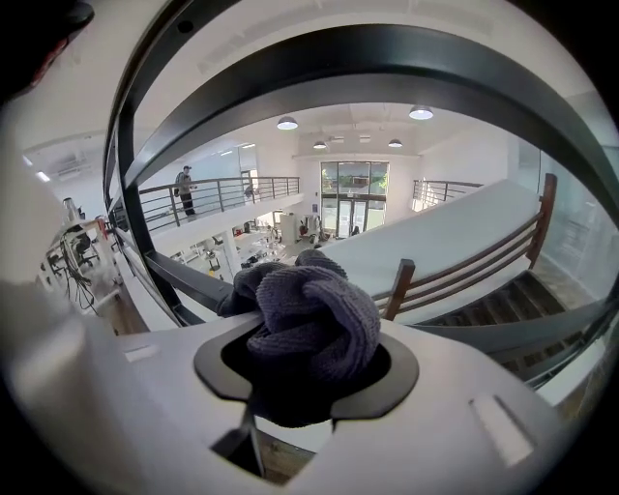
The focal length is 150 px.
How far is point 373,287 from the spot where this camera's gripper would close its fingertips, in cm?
149.0

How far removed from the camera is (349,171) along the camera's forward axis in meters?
5.35

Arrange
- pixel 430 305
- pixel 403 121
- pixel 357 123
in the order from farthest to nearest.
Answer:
pixel 357 123, pixel 403 121, pixel 430 305

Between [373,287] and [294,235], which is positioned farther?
[294,235]

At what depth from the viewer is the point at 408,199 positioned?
189.93 inches

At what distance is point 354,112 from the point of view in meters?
3.20

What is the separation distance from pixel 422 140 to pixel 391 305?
5091 mm

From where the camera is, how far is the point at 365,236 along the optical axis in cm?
121.4

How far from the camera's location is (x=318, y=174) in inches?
224.21

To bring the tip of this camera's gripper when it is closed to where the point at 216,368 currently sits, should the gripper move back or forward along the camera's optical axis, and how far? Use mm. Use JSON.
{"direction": "back", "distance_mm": 24}

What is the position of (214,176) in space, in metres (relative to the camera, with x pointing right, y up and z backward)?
(-3.282, 2.371, -4.282)

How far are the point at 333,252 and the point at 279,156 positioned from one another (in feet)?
15.17

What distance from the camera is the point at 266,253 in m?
4.53

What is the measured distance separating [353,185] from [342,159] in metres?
1.12

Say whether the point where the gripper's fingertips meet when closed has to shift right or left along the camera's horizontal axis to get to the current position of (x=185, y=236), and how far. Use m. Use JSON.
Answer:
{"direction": "left", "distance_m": 2.036}

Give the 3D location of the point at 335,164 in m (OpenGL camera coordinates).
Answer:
(1.059, 3.233, -5.431)

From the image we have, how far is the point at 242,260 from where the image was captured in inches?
141.95

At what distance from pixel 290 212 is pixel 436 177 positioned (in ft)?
18.68

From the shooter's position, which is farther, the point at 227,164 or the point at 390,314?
the point at 227,164

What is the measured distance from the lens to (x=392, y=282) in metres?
1.29

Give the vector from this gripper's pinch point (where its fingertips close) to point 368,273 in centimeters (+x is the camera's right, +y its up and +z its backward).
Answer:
(58.7, -22.2, -123.2)

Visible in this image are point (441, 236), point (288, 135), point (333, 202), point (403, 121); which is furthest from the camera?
point (333, 202)

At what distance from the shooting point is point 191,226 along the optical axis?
211.0 centimetres

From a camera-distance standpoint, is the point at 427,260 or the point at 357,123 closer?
the point at 427,260

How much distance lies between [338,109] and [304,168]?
9.370ft

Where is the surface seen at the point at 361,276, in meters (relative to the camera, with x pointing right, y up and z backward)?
(0.518, -0.321, -1.383)

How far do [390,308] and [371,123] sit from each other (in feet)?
16.91
